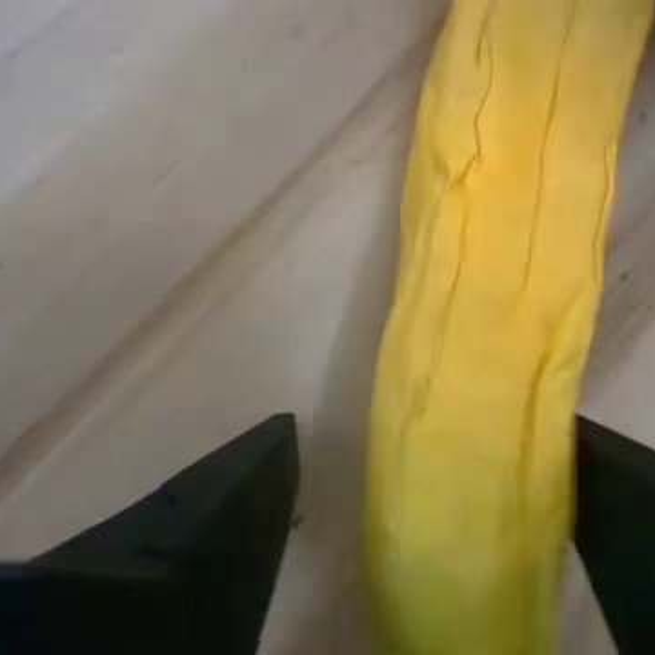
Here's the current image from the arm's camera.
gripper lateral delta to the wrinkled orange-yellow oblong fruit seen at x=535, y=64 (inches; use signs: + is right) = 0.7
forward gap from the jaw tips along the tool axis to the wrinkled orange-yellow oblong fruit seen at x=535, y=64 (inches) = 0.6
